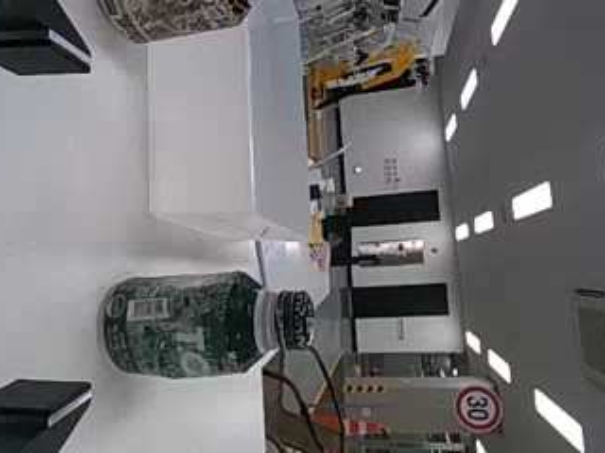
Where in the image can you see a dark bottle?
(186, 323)

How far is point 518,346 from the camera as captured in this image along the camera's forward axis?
5722 millimetres

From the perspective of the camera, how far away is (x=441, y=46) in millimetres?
8300

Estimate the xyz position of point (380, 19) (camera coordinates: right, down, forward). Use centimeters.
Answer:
(73.3, -194.2, 383.8)

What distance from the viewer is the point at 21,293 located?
272 mm

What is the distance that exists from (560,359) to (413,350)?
17.021 feet

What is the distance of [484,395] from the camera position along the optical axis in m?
4.187

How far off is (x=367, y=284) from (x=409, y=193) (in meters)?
2.274

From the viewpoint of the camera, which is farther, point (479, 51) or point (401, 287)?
point (401, 287)

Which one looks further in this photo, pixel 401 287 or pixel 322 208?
pixel 401 287

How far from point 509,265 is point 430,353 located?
4072 mm

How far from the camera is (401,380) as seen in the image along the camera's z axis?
7.845m

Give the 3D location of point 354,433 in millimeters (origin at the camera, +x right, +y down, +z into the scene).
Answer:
(518, 2073, 4112)

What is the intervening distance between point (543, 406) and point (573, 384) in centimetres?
96.5

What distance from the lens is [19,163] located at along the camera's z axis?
10.94 inches

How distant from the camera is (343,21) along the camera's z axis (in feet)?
12.886

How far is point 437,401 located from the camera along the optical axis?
24.030 ft

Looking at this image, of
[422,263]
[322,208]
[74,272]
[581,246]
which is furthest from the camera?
[422,263]
